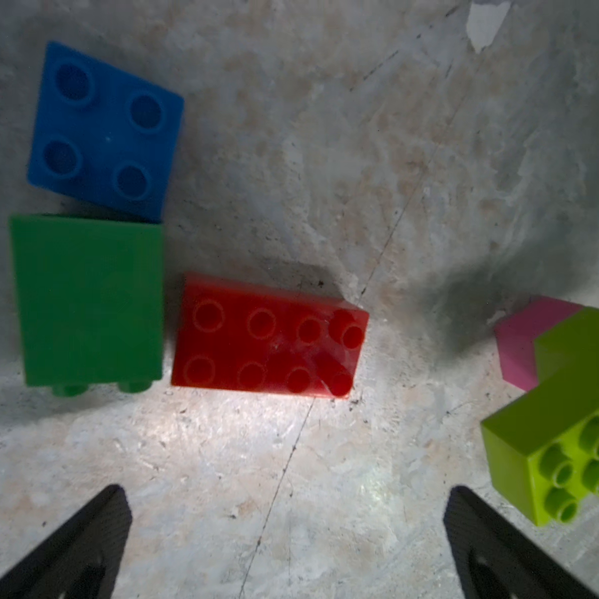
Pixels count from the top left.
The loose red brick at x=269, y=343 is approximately 32 mm in width.
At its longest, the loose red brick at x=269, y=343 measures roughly 62 mm.
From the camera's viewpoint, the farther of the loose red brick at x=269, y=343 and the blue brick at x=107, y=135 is the loose red brick.
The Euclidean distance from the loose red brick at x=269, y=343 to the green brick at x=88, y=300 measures 52 mm.
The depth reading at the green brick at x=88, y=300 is 81 mm.
